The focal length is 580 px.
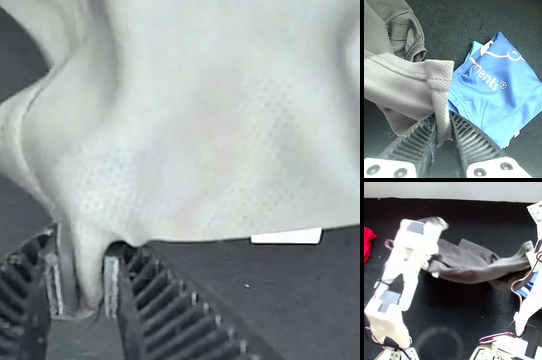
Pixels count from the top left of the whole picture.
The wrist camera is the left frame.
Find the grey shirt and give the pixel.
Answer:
(255,93)

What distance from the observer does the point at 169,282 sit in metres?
0.116

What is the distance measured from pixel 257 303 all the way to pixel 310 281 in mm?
22

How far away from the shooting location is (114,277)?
124 millimetres

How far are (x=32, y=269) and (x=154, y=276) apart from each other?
0.025 metres

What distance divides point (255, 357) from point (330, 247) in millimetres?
140

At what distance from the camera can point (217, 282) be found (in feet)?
0.762

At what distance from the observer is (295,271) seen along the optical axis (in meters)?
0.232

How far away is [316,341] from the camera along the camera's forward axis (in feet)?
0.826

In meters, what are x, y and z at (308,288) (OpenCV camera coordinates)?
(0.050, 0.043, 0.237)

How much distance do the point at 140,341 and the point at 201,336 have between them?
1.1 cm

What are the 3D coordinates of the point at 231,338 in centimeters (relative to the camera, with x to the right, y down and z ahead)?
(0.8, 2.7, 9.9)

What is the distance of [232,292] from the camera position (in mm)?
236

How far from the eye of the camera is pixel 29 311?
104 millimetres

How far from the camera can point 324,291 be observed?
9.39 inches
